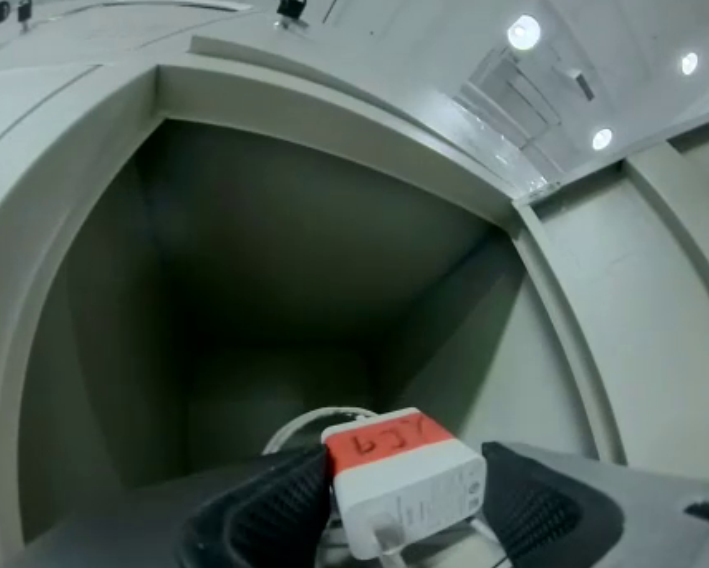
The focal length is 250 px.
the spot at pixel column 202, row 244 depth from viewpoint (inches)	8.0
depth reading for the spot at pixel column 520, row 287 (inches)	8.2
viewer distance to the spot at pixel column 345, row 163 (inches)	5.8
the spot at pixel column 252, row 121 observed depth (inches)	4.7
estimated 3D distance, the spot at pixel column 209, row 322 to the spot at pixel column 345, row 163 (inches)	11.0
